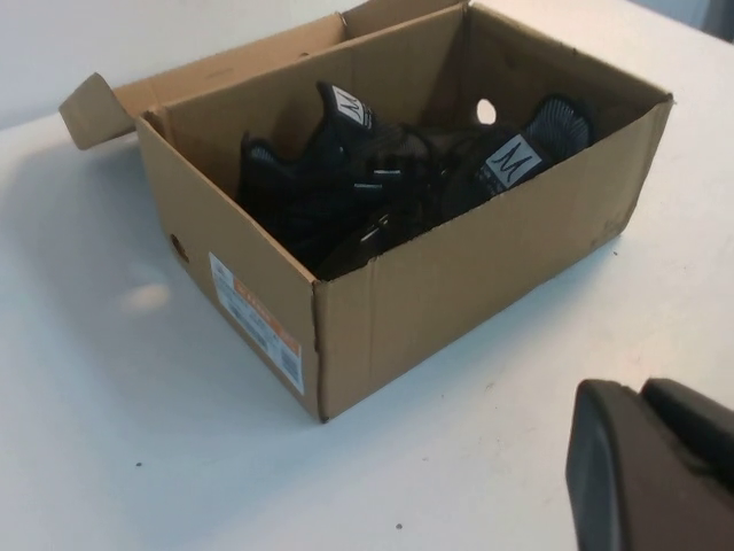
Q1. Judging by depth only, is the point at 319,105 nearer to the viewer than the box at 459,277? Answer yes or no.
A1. No

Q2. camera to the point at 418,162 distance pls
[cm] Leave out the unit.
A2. 53.0

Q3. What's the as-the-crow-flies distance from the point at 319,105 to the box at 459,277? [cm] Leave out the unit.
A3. 20.5

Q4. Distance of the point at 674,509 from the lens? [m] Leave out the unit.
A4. 0.073

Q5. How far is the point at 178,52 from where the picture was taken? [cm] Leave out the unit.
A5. 76.3

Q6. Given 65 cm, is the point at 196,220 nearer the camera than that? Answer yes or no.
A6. Yes

